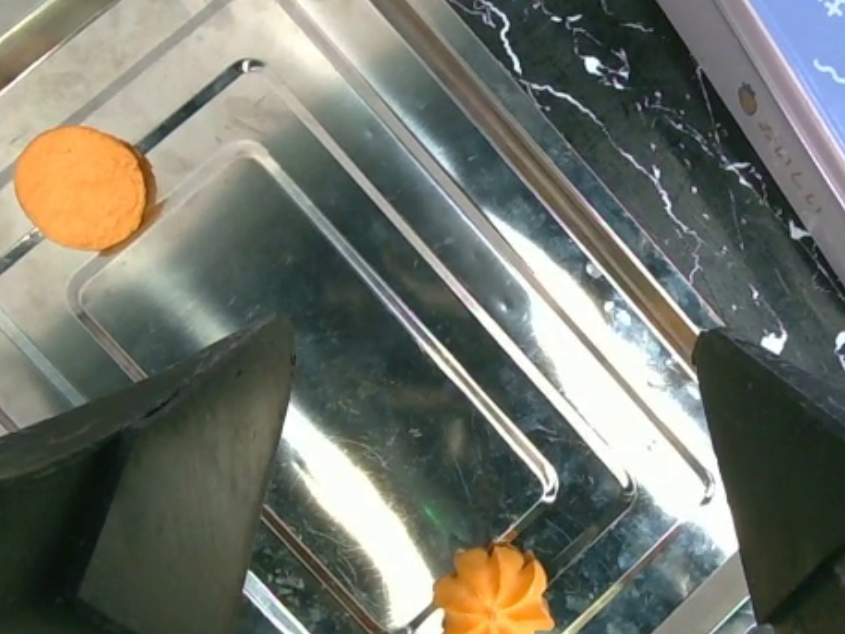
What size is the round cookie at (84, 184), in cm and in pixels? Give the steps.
Physical span ~ 4.4 cm
Endpoints: (71, 249), (96, 128)
Span in the image = sqrt((96 - 71)**2 + (249 - 128)**2) = 124 px
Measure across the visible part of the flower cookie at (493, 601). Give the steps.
Physical span ~ 3.8 cm
Endpoints: (440, 609), (544, 595)
Span in the image = sqrt((544 - 440)**2 + (609 - 595)**2) = 105 px
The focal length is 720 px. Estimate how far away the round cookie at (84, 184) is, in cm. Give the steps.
Depth = focal length * physical span / span in the image = 720 * 4.4 / 124 = 25.5 cm
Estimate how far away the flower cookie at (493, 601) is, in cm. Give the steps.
Depth = focal length * physical span / span in the image = 720 * 3.8 / 105 = 26.1 cm
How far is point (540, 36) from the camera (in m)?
0.277
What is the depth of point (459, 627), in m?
0.258
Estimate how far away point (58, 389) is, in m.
0.256
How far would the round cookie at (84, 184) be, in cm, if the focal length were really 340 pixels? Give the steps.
Depth = focal length * physical span / span in the image = 340 * 4.4 / 124 = 12.1 cm
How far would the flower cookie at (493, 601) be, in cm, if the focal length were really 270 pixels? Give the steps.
Depth = focal length * physical span / span in the image = 270 * 3.8 / 105 = 9.8 cm
